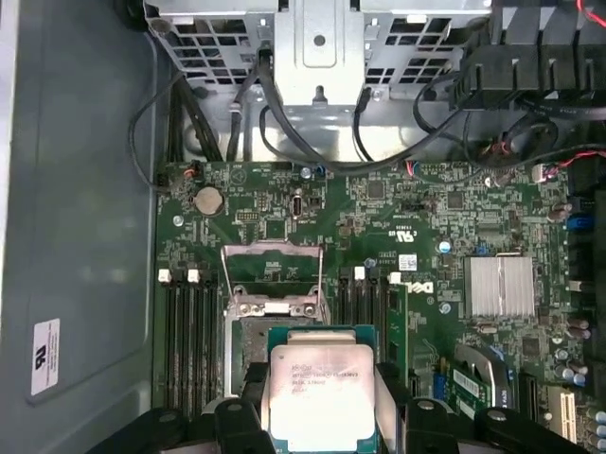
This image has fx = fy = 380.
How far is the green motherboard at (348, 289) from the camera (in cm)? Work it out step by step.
True size ≈ 30.0 cm
Edge pixels: (155, 289), (568, 289)
Apparent size = 568 - 155 = 413 px
Distance = focal length · true size / apparent size = 380 · 30.0 / 413 = 27.6 cm
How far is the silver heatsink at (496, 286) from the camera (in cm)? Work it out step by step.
True size ≈ 4.5 cm
Edge pixels: (466, 286), (533, 286)
Apparent size = 533 - 466 = 67 px
Distance = focal length · true size / apparent size = 380 · 4.5 / 67 = 25.5 cm
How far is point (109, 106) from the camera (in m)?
0.214
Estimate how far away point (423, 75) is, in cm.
27.5
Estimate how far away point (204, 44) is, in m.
0.237
